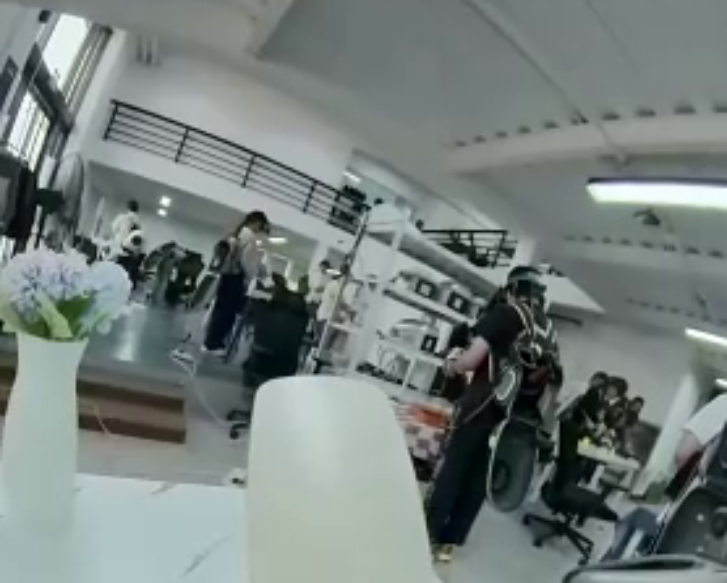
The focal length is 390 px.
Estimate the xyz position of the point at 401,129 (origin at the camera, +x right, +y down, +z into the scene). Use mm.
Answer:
(353, -1537, 3822)

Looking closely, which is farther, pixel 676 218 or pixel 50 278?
pixel 676 218

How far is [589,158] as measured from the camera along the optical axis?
9.451 feet

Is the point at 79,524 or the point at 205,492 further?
the point at 205,492

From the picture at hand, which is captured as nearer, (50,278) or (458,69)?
(50,278)

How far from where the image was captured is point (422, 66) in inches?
112.27

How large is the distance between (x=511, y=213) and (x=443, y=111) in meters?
1.68

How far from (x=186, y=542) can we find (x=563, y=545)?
3.34 m

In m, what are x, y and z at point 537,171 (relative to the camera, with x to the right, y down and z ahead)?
(1.552, -1.146, 3.573)

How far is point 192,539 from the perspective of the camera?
426 millimetres

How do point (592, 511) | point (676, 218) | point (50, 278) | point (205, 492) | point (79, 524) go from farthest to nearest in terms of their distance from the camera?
point (676, 218), point (592, 511), point (205, 492), point (79, 524), point (50, 278)

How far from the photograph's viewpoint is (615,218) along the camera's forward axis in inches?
146.56

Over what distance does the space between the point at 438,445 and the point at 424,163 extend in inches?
112.31

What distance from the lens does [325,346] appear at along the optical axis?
3.52 metres

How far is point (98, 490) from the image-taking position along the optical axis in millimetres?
456

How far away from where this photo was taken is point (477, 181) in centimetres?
425.3

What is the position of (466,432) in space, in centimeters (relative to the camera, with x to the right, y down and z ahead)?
(54.6, 70.8, 191.4)

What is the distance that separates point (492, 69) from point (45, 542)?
3.15 m

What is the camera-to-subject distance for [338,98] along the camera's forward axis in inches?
134.86

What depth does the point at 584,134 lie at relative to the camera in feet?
8.80

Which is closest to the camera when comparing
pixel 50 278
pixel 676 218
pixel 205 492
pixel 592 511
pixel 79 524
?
pixel 50 278

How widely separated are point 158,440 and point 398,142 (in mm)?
3291

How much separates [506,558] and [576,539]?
3.034ft
